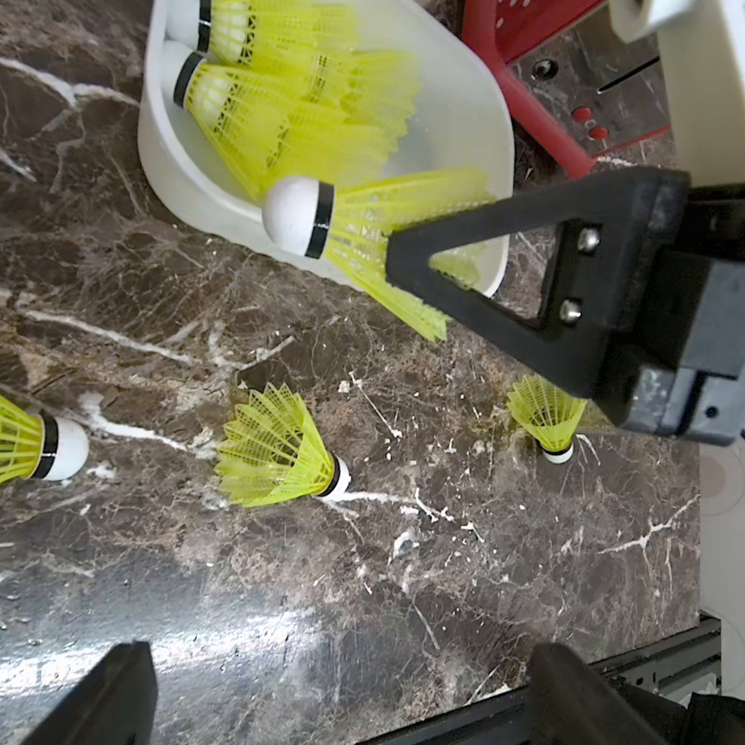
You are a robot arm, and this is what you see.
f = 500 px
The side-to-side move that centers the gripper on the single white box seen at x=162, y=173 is 8.3 centimeters to the left.
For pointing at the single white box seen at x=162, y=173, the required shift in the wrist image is up.
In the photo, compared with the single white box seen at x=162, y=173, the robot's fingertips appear lower.
